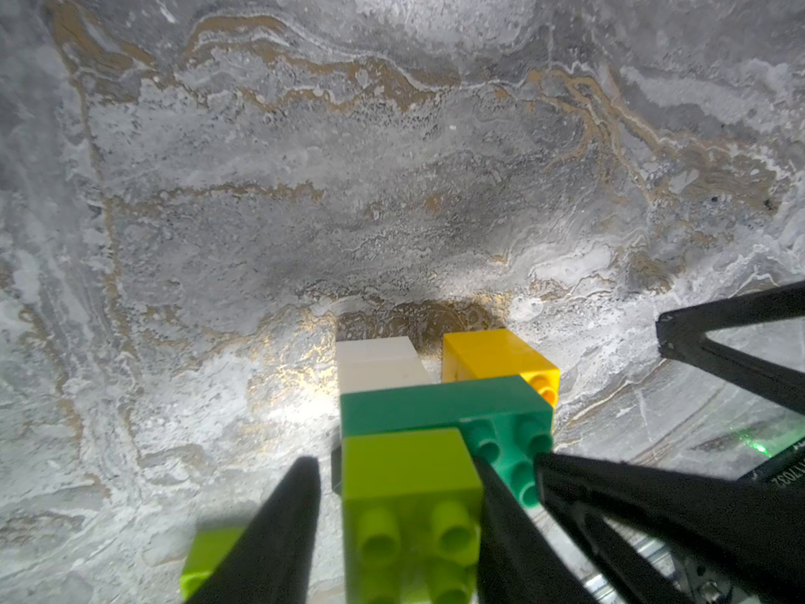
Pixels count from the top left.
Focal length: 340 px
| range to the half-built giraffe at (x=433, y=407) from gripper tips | 0.02 m. |
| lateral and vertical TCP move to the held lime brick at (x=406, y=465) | Right: 0.00 m, up: 0.02 m. |
